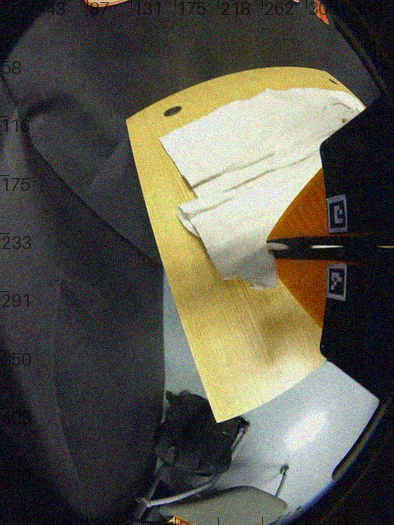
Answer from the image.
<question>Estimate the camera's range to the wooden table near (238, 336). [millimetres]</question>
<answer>About 208mm.</answer>
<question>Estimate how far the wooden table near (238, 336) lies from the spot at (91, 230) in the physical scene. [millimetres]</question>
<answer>About 520mm.</answer>
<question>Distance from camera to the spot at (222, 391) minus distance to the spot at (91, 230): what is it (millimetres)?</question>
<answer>About -312mm.</answer>
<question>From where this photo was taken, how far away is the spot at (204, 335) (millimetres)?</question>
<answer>About 219mm.</answer>
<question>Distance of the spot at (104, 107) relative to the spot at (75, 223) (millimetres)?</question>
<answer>About 377mm.</answer>
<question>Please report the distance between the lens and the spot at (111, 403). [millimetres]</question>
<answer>About 447mm.</answer>
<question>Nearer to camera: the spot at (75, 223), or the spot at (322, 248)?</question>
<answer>The spot at (322, 248).</answer>
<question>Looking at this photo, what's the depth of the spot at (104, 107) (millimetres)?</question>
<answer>About 411mm.</answer>
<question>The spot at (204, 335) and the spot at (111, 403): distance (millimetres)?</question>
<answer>About 516mm.</answer>
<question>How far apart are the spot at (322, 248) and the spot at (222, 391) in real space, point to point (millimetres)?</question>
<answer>About 188mm.</answer>
